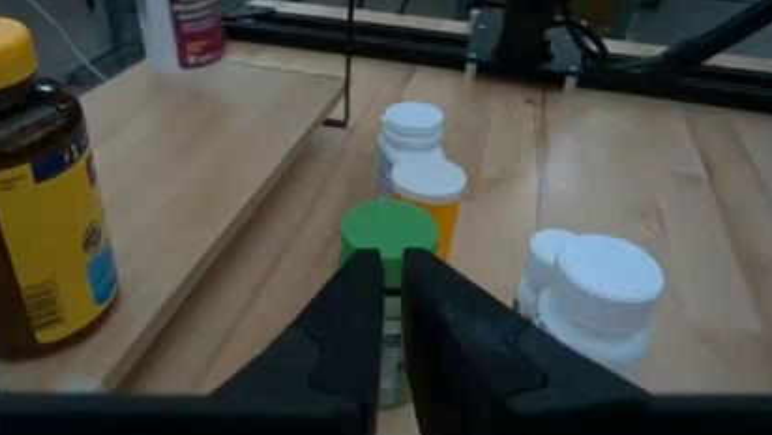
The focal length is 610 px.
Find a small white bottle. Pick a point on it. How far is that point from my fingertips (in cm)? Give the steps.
Where the fingertips would meet: at (401, 282), depth ≈ 11.0 cm
Small white bottle: at (596, 302), depth ≈ 24.5 cm
Ahead = object depth - fingertip depth = 24.5 - 11.0 = 13.5 cm
Right of the fingertips ≈ 9.2 cm
Down from the fingertips ≈ 3.2 cm
Distance = √(ahead² + right² + down²) = √(13.5² + 9.2² + 3.2²) = 16.6 cm
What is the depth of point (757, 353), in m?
0.345
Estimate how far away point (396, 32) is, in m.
0.750
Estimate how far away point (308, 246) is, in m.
0.415
